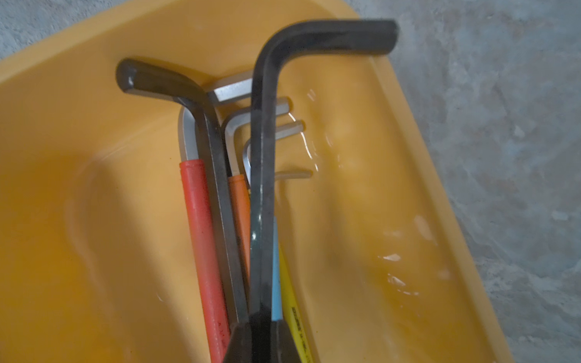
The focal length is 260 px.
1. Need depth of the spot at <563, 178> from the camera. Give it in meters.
0.18 meters.
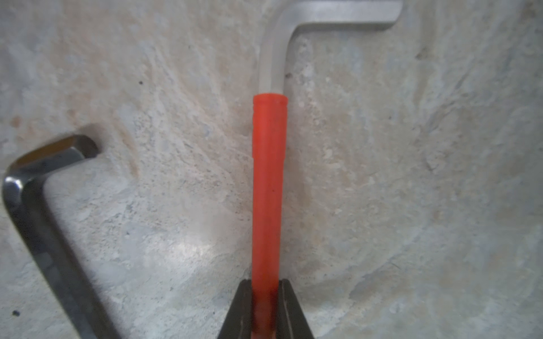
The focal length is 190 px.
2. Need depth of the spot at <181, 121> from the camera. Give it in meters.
0.09 meters.
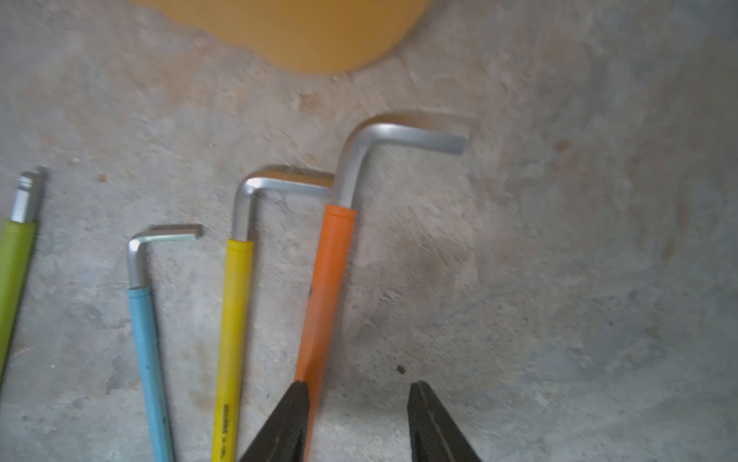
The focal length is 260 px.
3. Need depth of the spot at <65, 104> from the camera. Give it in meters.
0.10 meters.
